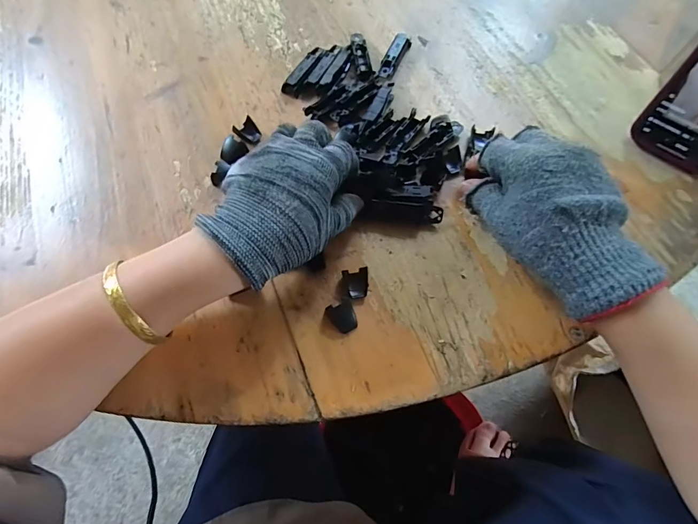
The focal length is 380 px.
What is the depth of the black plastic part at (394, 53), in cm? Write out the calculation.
Edges: (405, 34), (380, 78)
Real size ≈ 5.1 cm
Apparent size = √((405 − 380)² + (78 − 34)²) = 51 px
Depth = focal length × real size / apparent size = 380 × 5.1 / 51 = 38.0 cm
